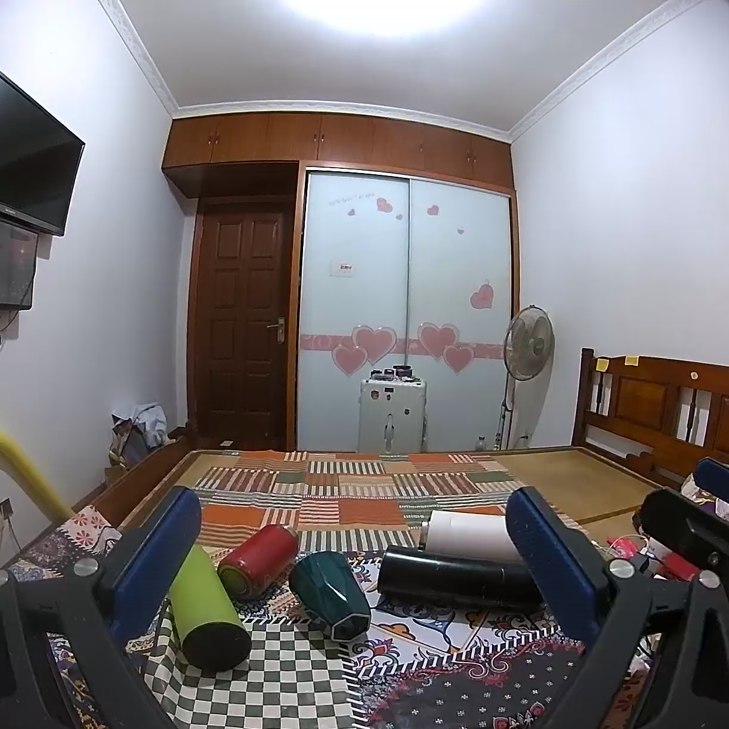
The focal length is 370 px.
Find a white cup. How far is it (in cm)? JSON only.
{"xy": [467, 534], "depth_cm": 41.0}
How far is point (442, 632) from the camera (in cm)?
31.7
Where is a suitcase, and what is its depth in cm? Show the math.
Position in the image: (392, 412)
Edge pixels: (359, 414), (424, 416)
Apparent size = √((424 − 359)² + (416 − 414)²) = 65 px
Physical size ≈ 36.4 cm
Distance = focal length × physical size ÷ apparent size = 370 × 36.4 ÷ 65 = 207.2 cm
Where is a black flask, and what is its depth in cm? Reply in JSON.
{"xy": [458, 579], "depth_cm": 34.7}
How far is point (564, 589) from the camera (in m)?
0.069
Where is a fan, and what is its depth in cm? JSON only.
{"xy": [530, 346], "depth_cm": 189.7}
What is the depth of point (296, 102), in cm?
201.2
